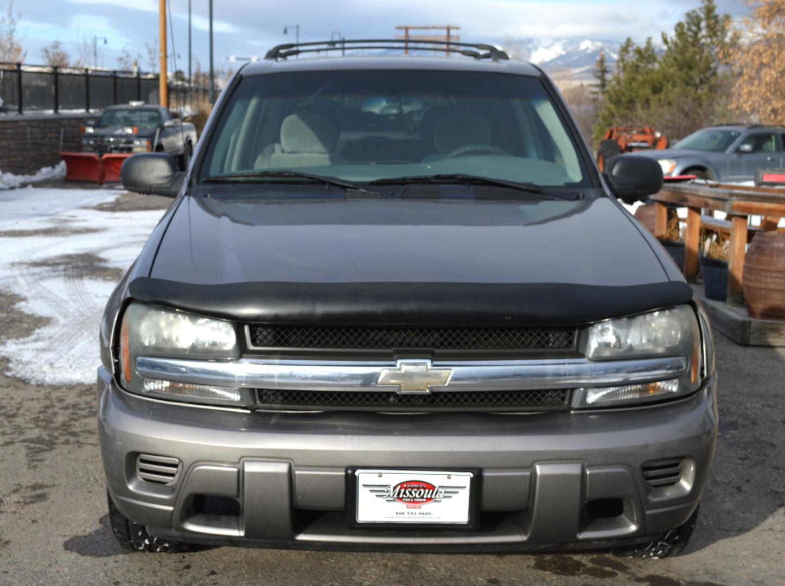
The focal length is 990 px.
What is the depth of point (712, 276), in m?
7.688
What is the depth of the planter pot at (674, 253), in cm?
924.2
